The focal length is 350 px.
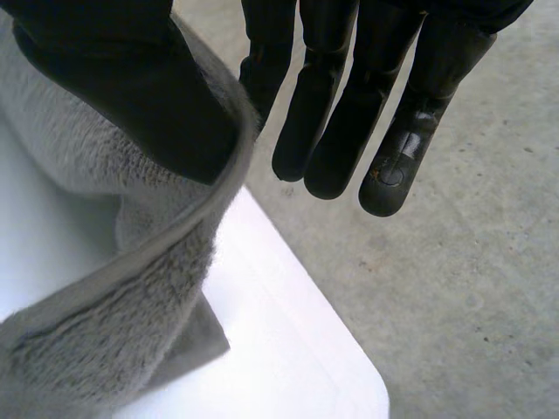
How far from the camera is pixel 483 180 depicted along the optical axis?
1.910 feet

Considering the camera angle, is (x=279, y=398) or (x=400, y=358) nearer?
(x=279, y=398)

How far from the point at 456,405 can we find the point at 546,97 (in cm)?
57.1

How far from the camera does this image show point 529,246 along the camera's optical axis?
0.572 m

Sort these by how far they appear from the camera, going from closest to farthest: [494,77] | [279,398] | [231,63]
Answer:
[279,398] < [494,77] < [231,63]

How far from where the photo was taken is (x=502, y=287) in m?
0.595

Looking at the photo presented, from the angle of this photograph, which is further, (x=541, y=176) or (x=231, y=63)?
(x=231, y=63)

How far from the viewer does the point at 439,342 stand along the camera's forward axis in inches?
25.46

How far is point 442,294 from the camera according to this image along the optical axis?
2.077ft

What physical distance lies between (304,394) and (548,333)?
441 mm

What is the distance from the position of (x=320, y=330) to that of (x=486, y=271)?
1.022 feet

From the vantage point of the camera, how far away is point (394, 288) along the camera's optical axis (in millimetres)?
662

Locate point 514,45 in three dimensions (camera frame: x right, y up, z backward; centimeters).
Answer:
(37.8, 25.5, -54.0)

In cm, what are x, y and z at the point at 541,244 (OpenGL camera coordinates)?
(44.0, -6.4, -56.6)

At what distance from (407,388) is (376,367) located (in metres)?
0.071

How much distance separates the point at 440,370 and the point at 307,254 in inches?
13.20

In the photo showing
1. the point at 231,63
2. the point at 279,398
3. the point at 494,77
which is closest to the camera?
the point at 279,398

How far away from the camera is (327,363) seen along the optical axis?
0.565 meters

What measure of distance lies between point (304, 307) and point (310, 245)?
5.43 inches

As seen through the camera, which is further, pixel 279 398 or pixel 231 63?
pixel 231 63

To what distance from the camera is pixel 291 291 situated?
620 mm

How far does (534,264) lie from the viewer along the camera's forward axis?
57.4 cm

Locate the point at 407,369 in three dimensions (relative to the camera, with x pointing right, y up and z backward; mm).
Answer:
(259, -323, -676)
